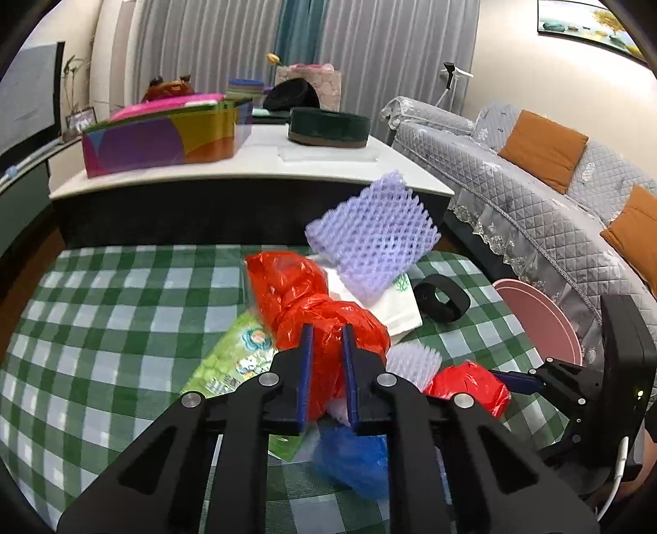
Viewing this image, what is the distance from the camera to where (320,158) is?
30.6 cm

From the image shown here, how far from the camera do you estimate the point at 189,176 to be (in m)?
0.232

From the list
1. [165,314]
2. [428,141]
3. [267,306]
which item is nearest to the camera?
[267,306]

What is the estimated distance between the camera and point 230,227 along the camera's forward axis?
282 millimetres

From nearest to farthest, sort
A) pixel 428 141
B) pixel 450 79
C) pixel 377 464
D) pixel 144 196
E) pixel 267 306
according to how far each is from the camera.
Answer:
pixel 377 464 < pixel 267 306 < pixel 144 196 < pixel 428 141 < pixel 450 79

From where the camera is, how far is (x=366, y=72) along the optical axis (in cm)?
158.8

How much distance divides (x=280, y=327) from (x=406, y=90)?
2333 mm

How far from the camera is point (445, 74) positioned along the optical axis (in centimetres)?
154.9

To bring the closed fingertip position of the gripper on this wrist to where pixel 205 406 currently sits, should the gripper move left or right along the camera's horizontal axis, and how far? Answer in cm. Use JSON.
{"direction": "left", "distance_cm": 3.9}

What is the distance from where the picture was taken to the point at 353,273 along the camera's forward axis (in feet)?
0.712

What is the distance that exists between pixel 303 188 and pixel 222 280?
0.134 metres

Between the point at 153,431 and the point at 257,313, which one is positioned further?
the point at 257,313

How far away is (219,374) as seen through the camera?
170 mm

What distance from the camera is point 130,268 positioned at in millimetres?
242

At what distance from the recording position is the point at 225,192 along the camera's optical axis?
25.3 cm

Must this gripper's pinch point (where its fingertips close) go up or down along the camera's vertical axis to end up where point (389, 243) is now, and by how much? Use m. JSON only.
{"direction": "up", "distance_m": 0.059}

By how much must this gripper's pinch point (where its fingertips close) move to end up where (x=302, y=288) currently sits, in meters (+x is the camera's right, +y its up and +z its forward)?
(-0.018, 0.020, 0.042)

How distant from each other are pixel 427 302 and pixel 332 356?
16.7 centimetres

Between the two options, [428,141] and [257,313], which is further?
[428,141]

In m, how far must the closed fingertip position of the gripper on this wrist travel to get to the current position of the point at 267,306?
0.061

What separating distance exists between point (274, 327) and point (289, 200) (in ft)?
0.525

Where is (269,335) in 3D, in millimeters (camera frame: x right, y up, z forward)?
(-48, -55, 197)

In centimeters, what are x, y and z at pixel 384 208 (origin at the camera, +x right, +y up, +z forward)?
(5.9, 6.2, 25.6)

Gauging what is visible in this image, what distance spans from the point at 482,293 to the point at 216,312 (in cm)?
33.2

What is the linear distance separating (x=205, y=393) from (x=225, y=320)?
7.8cm

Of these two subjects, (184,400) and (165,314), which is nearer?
(184,400)

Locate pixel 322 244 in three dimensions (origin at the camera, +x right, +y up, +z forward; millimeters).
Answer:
(-6, 21, 221)
